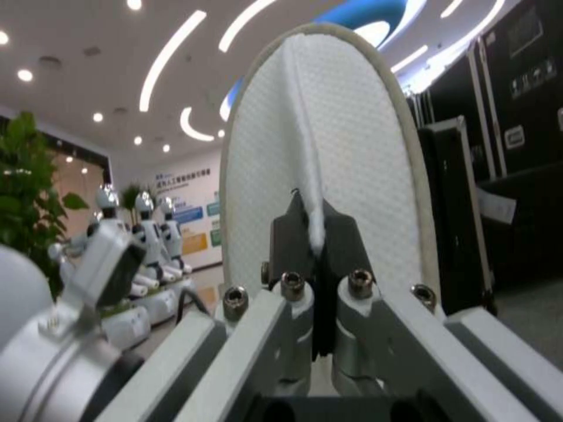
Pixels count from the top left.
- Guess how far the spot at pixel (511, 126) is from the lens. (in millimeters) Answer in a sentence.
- From the lens, the spot at pixel (511, 126) is about 2082 millimeters away.
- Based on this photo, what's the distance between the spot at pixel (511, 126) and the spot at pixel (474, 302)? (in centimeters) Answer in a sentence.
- As the crow flies, the spot at pixel (511, 126) to the spot at pixel (474, 302) is 140.0 centimeters.
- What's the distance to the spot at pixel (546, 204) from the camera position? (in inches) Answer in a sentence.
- The z-distance from the camera to the spot at pixel (546, 204) is 56.4 inches.
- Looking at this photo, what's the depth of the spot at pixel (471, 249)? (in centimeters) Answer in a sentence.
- The spot at pixel (471, 249) sits 128.6 centimeters from the camera.
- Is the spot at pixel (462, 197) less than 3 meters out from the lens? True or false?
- True.
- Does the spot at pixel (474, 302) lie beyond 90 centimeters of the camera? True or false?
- True.
